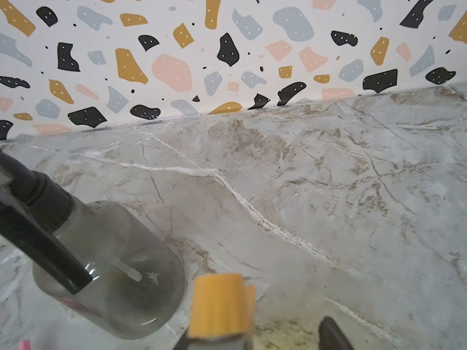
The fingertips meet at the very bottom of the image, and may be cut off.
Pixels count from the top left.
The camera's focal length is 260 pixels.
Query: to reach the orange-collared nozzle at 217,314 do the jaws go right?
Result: no
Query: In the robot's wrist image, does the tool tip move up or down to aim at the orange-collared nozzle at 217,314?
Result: up
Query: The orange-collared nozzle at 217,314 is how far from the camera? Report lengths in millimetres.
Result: 65 millimeters
